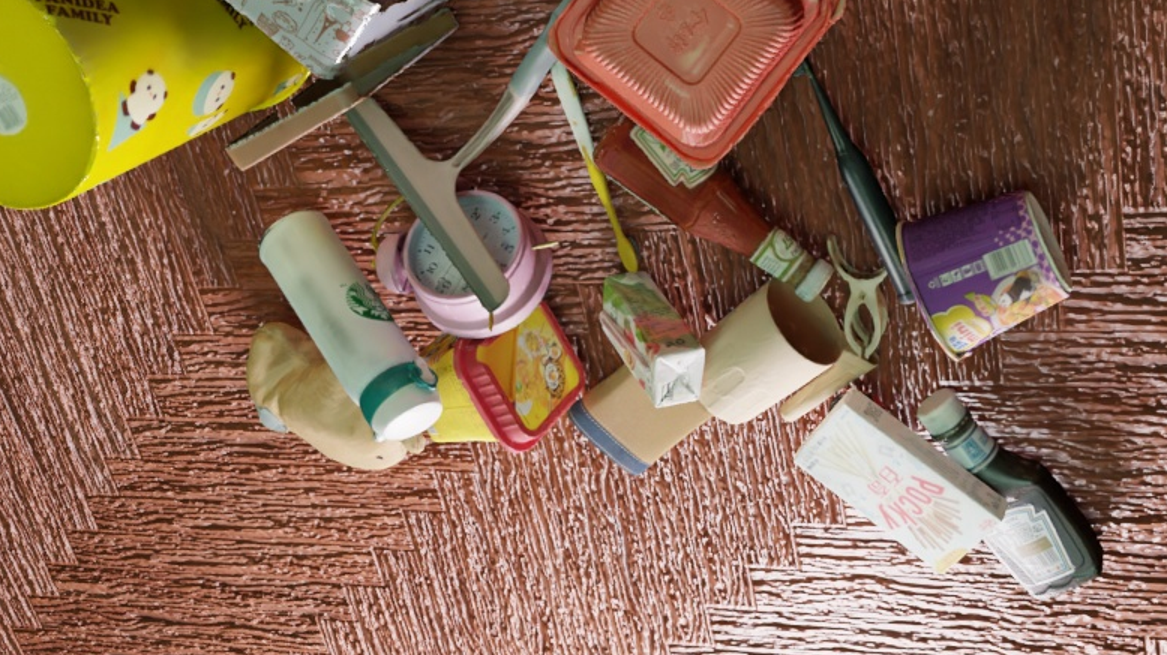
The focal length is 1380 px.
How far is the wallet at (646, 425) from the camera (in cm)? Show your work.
Edge pixels: (618, 465), (698, 400)
Physical span ≈ 8.9 cm
Span in the image = √((698 - 618)² + (465 - 400)²) = 103 px
Distance = focal length · physical span / span in the image = 1380 · 8.9 / 103 = 119.2 cm
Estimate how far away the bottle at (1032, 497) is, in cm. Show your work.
Edge pixels: (932, 393), (1081, 585)
Physical span ≈ 19.8 cm
Span in the image = √((1081 - 932)² + (585 - 393)²) = 243 px
Distance = focal length · physical span / span in the image = 1380 · 19.8 / 243 = 112.4 cm
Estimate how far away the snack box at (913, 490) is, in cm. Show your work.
Edge pixels: (820, 422), (980, 542)
Physical span ≈ 16.2 cm
Span in the image = √((980 - 820)² + (542 - 422)²) = 200 px
Distance = focal length · physical span / span in the image = 1380 · 16.2 / 200 = 111.8 cm
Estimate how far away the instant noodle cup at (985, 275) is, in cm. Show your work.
Edge pixels: (916, 303), (1057, 240)
Physical span ≈ 11.3 cm
Span in the image = √((1057 - 916)² + (303 - 240)²) = 154 px
Distance = focal length · physical span / span in the image = 1380 · 11.3 / 154 = 101.3 cm
